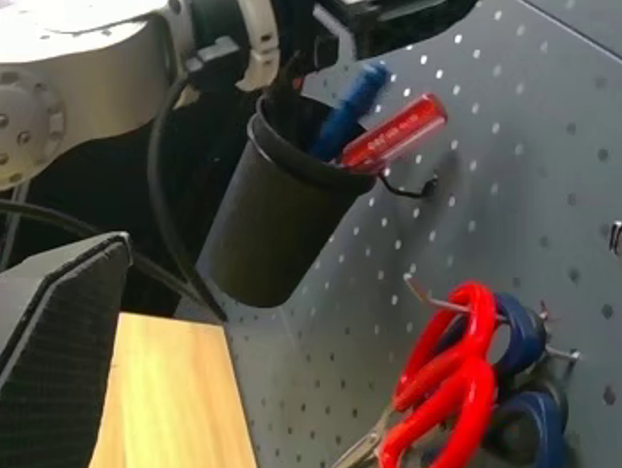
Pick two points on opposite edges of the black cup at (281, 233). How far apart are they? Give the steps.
Real span: about 12.2 cm
Edges: (256, 305), (327, 108)
Span in pixels = sqrt((327 - 256)^2 + (305 - 108)^2) = 209 px
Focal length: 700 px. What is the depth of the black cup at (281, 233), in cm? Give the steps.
Depth = focal length * real span / span in pixels = 700 * 12.2 / 209 = 40.9 cm
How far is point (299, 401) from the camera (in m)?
0.477
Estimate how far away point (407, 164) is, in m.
0.421
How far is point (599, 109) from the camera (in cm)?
29.5
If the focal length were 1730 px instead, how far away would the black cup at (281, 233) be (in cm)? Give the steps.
Depth = focal length * real span / span in pixels = 1730 * 12.2 / 209 = 101.0 cm
